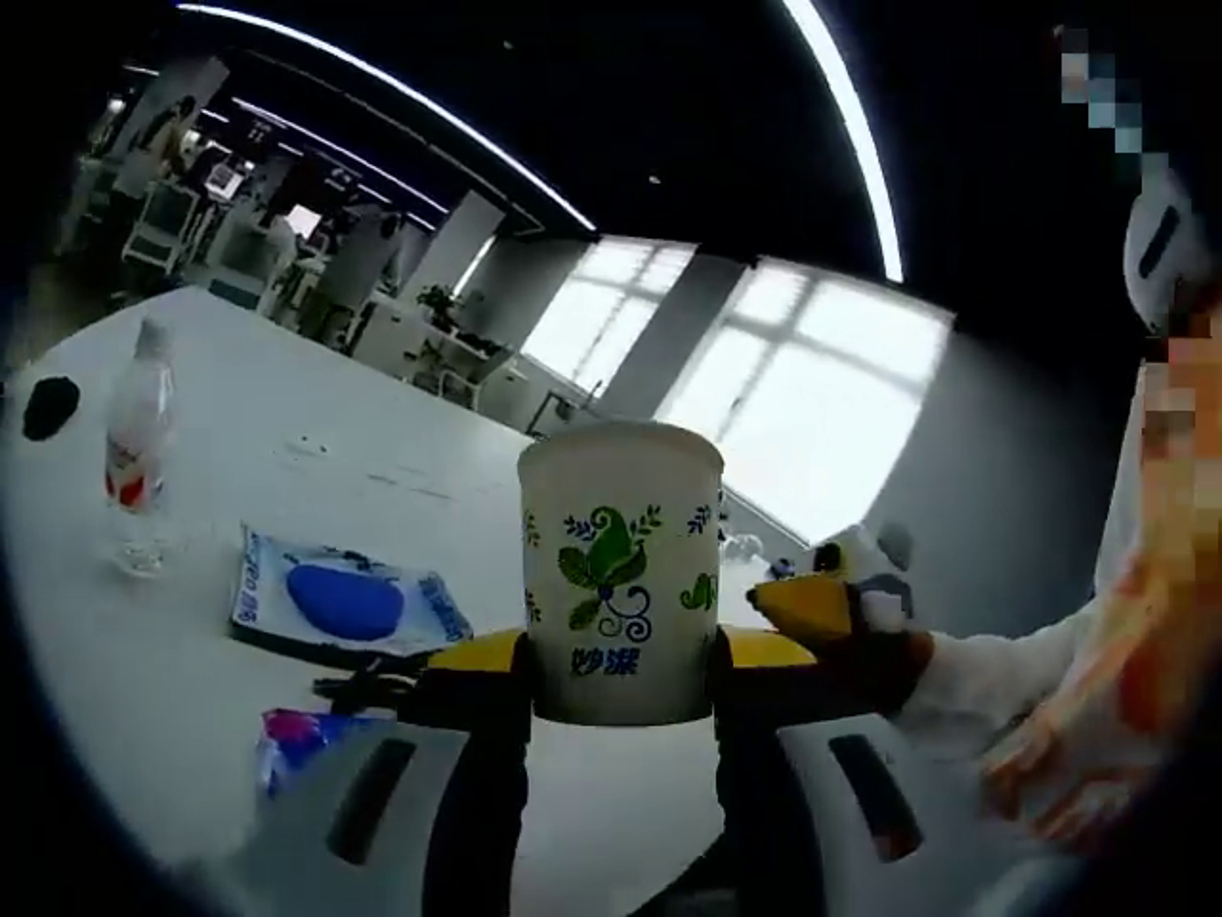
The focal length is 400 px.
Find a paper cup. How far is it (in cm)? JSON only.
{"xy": [617, 495], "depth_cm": 9.8}
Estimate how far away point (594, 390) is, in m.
3.659
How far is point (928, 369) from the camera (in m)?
1.937
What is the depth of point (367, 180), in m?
3.702
